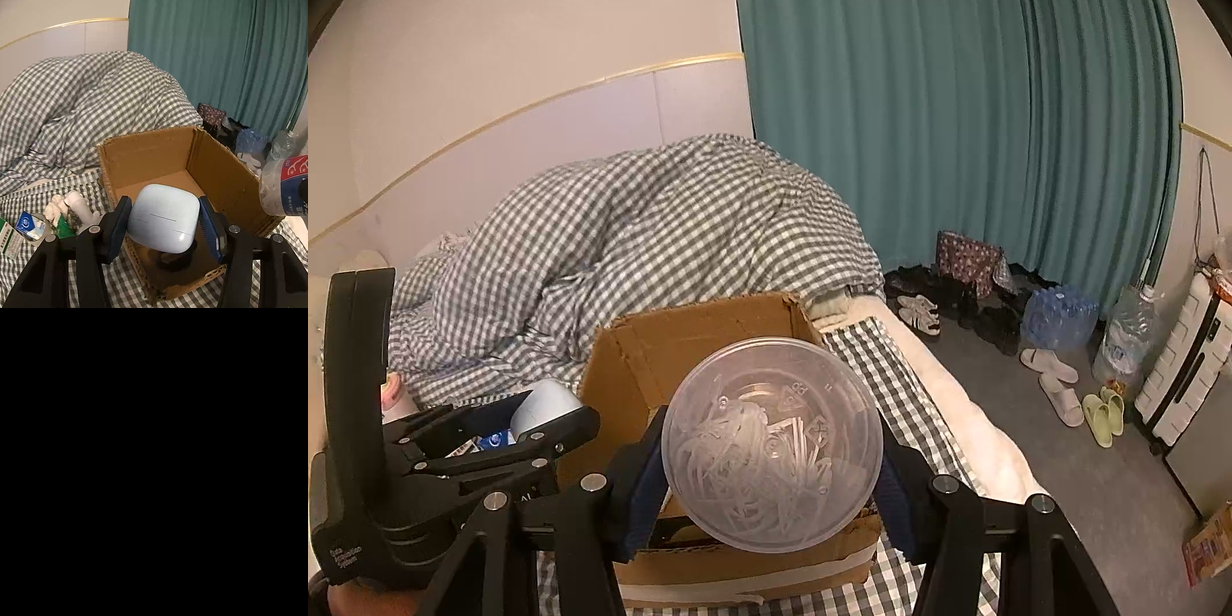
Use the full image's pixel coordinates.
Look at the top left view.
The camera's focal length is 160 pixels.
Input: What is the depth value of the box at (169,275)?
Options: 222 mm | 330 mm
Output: 222 mm
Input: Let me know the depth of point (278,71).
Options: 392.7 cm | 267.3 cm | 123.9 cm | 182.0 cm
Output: 123.9 cm
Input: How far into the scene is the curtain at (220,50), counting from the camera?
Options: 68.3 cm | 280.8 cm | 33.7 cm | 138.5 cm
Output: 138.5 cm
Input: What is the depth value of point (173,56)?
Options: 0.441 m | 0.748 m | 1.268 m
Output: 1.268 m
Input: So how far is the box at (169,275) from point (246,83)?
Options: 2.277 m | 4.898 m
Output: 2.277 m
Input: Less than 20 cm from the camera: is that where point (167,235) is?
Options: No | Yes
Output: Yes
